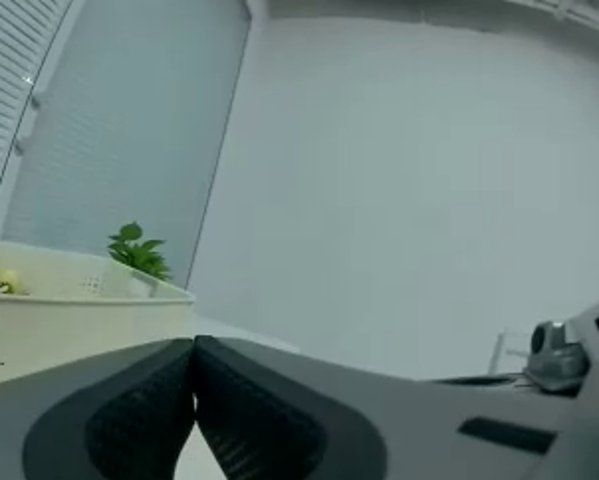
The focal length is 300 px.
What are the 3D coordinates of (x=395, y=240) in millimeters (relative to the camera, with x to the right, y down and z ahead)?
(496, 10, 1611)

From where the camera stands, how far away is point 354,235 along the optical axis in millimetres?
1593

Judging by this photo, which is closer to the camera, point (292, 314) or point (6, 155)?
point (6, 155)

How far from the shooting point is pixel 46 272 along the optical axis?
37.1 centimetres

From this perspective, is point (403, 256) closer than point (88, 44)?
No

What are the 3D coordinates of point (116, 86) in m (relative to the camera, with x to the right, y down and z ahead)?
(-0.484, -0.429, 0.646)

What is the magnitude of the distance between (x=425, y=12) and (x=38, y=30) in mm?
2328

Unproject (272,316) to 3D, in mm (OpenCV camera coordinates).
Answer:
(-123, 386, 1519)

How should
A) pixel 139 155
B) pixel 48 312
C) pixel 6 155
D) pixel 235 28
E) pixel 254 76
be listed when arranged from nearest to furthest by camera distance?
pixel 48 312
pixel 6 155
pixel 139 155
pixel 235 28
pixel 254 76

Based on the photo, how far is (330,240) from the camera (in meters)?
1.579

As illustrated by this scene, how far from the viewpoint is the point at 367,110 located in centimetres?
167.2

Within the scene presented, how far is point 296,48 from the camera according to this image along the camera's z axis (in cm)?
169.3

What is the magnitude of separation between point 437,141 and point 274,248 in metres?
1.096

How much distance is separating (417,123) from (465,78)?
520mm

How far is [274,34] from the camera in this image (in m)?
1.697

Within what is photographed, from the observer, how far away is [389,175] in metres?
1.640

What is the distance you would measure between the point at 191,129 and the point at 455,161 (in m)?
1.434

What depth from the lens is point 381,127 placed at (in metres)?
1.665

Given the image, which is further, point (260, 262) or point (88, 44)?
point (260, 262)

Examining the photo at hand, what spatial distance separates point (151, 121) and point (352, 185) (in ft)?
3.544

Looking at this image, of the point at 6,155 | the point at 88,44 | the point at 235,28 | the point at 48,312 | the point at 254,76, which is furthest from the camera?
the point at 254,76

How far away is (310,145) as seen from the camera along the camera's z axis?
1.617 m

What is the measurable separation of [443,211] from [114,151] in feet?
5.251
